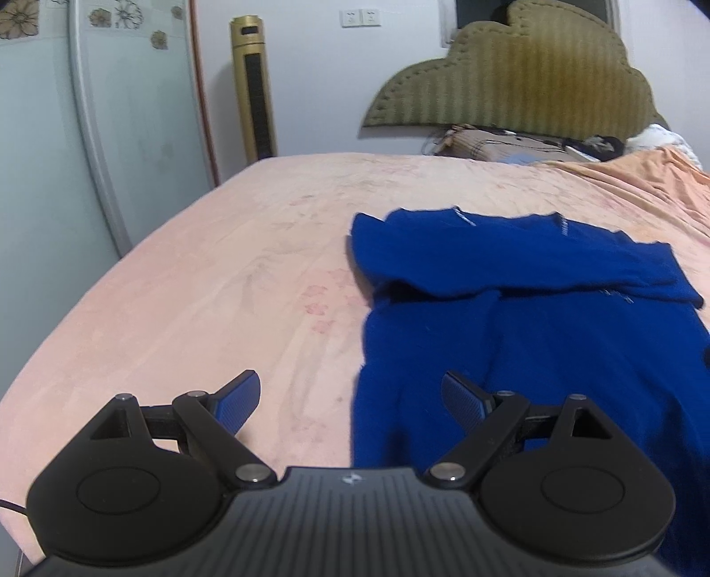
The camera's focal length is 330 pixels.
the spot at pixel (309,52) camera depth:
1178 mm
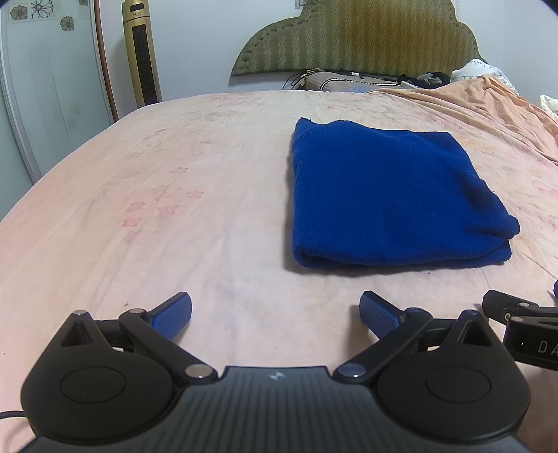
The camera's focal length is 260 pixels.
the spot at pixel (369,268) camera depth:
182 mm
